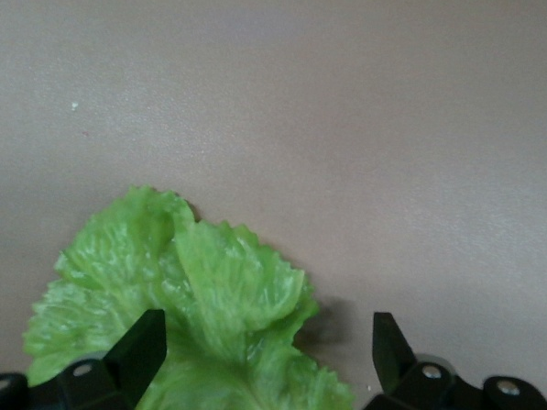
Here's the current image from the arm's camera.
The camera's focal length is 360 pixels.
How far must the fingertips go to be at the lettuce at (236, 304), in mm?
30 millimetres
